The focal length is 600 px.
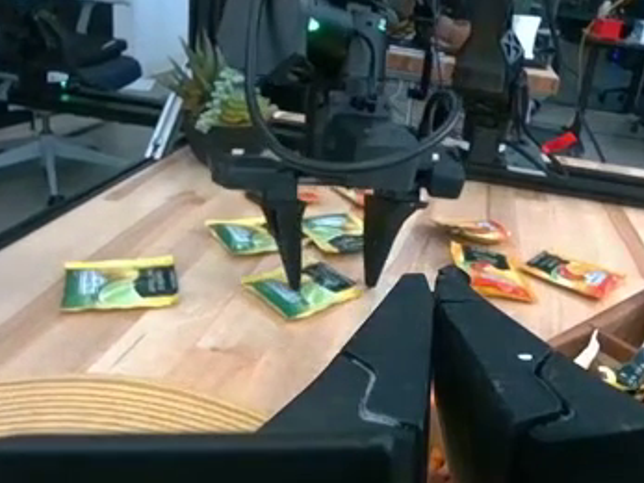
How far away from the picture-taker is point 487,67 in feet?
2.167

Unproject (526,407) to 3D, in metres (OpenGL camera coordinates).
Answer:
(0.021, -0.017, -0.062)

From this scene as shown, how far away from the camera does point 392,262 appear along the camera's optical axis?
0.521 m

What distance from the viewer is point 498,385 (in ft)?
0.223

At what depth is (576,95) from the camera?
3750 millimetres

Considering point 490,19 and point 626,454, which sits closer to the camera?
point 626,454

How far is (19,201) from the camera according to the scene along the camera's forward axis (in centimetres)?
245.3

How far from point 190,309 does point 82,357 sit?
7.8 centimetres

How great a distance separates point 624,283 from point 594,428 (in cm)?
52.1

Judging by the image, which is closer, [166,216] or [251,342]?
[251,342]

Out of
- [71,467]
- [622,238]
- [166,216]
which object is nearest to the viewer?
[71,467]

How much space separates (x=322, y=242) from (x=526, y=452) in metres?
0.477

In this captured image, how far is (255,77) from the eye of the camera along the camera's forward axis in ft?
1.162

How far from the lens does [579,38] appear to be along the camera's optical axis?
3691mm

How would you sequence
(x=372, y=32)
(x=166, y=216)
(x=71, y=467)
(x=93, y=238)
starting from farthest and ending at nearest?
1. (x=166, y=216)
2. (x=93, y=238)
3. (x=372, y=32)
4. (x=71, y=467)

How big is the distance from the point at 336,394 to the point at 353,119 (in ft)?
1.155

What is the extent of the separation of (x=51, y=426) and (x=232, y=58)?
0.733 ft

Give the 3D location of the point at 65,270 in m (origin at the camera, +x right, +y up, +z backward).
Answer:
(-0.182, -0.020, -0.455)

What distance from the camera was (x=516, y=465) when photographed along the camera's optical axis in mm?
64

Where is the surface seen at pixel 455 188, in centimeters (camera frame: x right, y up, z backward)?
(10.2, 4.1, -45.2)

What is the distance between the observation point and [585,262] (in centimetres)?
54.3

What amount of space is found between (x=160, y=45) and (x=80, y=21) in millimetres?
846

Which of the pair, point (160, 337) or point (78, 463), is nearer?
point (78, 463)
